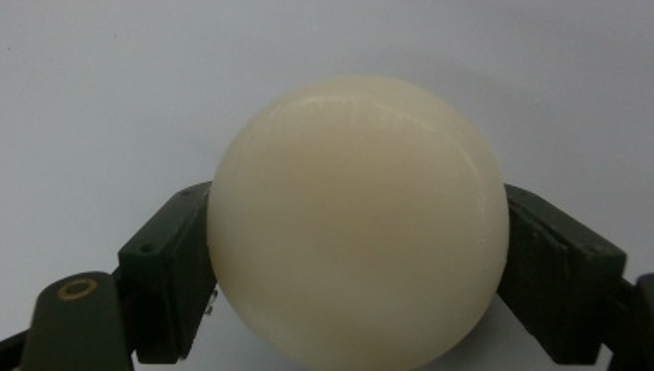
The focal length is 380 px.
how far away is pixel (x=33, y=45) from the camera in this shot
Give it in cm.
13.1 cm
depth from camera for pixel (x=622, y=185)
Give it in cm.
9.7 cm
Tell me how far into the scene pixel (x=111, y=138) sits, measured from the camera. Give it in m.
0.125 m
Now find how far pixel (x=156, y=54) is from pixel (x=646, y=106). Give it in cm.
14.1 cm
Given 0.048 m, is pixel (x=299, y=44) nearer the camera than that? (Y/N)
N
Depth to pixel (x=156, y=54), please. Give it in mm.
122 mm
